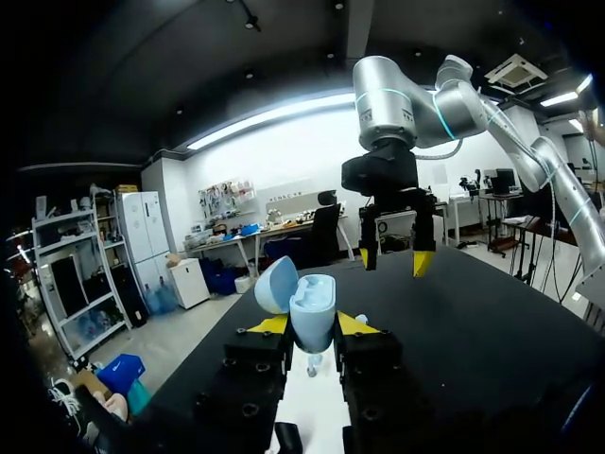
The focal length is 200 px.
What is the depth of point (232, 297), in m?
2.460
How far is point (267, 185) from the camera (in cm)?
308.6
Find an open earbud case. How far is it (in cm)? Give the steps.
Position in the image: (311, 306)
Opposite edges: (270, 266), (331, 327)
Size in the image = √((331 - 270)² + (327 - 266)²) = 86 px
True size ≈ 4.6 cm
Depth = focal length · true size / size in the image = 200 · 4.6 / 86 = 10.7 cm
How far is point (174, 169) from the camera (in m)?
2.925
